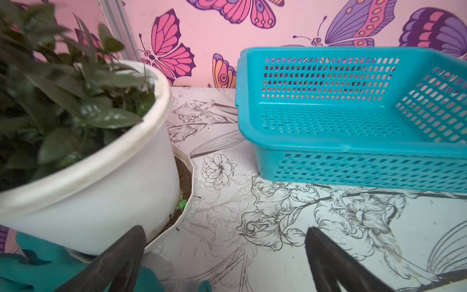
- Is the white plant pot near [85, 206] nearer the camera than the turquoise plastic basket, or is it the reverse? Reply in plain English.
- Checking the white plant pot near [85, 206] against the turquoise plastic basket, the one with less depth is the white plant pot.
